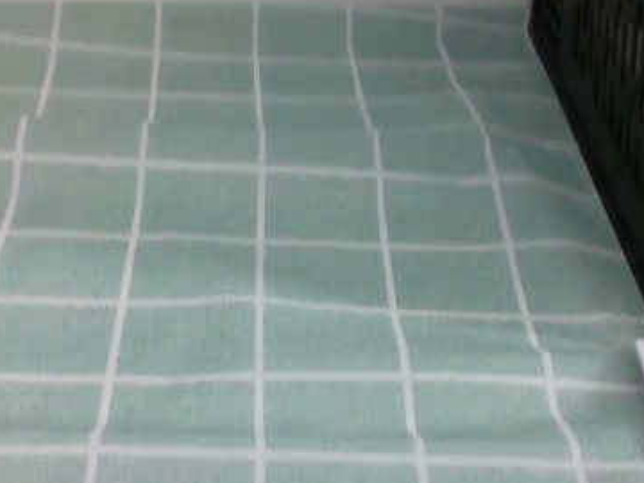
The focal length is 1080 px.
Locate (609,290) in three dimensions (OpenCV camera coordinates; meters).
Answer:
(0.109, 0.019, 0.411)

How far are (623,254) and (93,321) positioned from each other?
0.206 m

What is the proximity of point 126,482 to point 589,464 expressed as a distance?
0.141m

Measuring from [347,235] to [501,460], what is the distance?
0.424ft

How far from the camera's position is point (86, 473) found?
1.045 ft

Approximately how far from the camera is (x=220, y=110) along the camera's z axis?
1.684ft

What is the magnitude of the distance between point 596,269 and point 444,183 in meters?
0.078

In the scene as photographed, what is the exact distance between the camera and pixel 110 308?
1.262ft

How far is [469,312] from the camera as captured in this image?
39.4cm

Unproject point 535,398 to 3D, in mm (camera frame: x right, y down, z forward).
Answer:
(71, 52, 357)

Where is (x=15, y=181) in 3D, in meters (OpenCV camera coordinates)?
(-0.124, -0.024, 0.444)

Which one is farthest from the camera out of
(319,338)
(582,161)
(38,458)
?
(582,161)

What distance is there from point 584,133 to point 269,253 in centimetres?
17.0

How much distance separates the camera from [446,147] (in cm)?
48.8

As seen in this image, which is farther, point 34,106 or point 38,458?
point 34,106

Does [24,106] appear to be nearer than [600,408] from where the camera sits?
No

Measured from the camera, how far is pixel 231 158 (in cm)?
47.0

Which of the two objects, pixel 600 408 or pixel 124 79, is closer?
pixel 600 408

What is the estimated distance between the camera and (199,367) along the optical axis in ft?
1.183

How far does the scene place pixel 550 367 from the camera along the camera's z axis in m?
0.370

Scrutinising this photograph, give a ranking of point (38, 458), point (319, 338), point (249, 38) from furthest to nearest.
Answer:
point (249, 38), point (319, 338), point (38, 458)

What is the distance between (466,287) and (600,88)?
127mm

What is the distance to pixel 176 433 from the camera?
0.334 m
